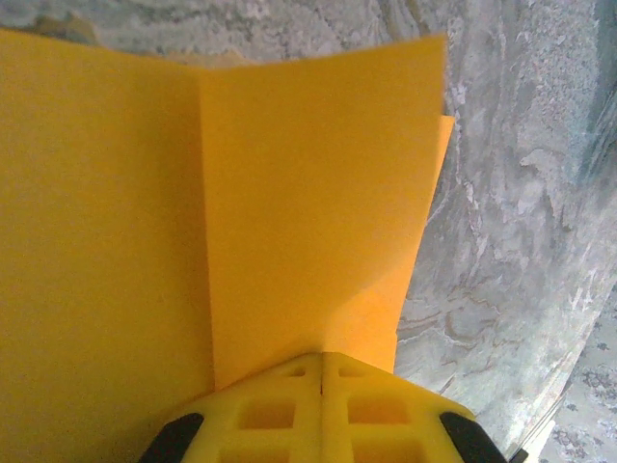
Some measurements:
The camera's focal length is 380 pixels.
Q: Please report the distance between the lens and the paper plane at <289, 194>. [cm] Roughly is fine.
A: Approximately 7 centimeters.
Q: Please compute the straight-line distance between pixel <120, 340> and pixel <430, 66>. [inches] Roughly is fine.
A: Around 3 inches.
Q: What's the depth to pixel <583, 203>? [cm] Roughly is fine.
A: Somewhere near 22 centimeters.
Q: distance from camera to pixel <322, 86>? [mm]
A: Close to 63 millimeters.
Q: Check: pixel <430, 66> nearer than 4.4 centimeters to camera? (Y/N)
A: N
